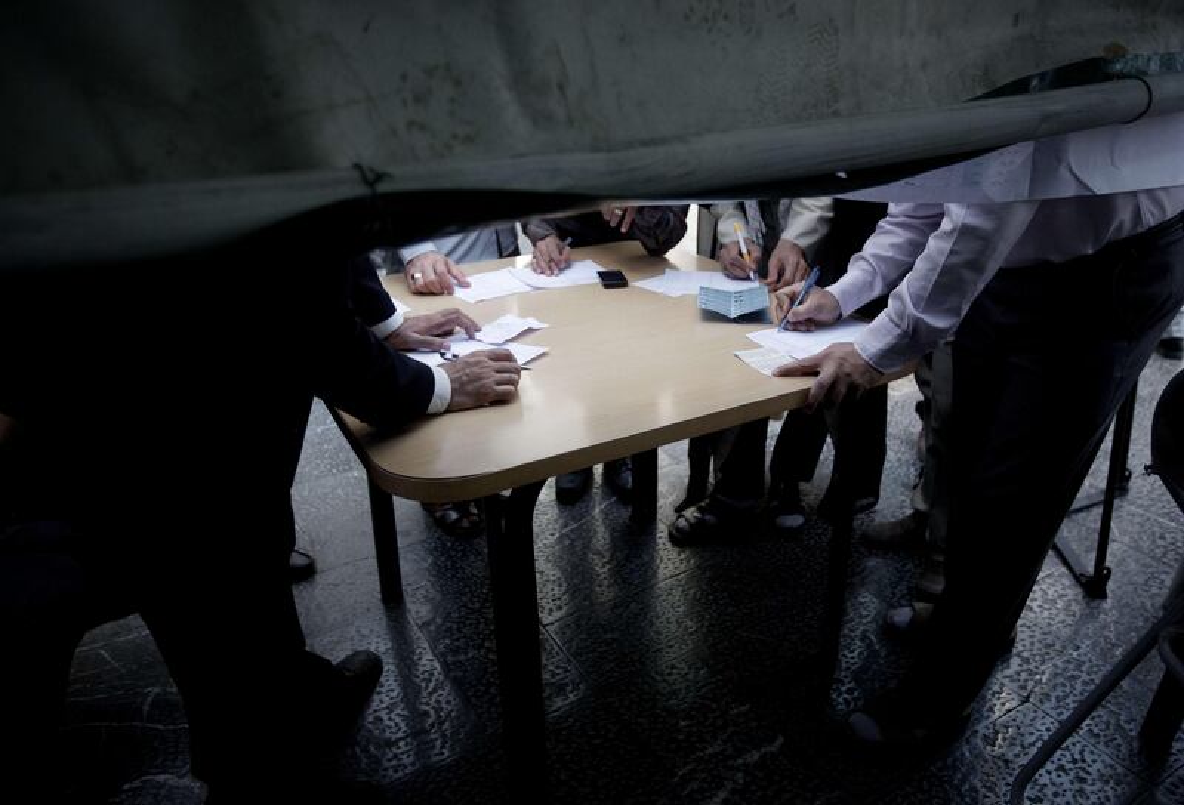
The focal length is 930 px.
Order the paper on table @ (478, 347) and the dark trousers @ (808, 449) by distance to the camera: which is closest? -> The paper on table, by the look of it.
